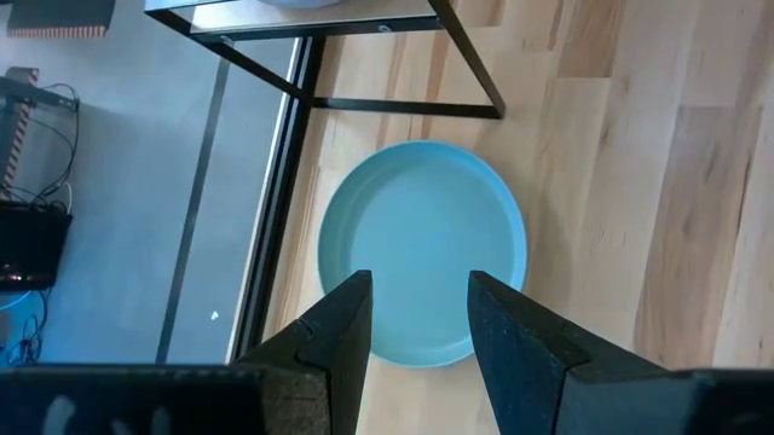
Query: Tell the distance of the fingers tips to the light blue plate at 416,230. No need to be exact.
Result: 9in
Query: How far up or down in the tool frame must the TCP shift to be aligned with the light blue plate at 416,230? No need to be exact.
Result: down: 3in
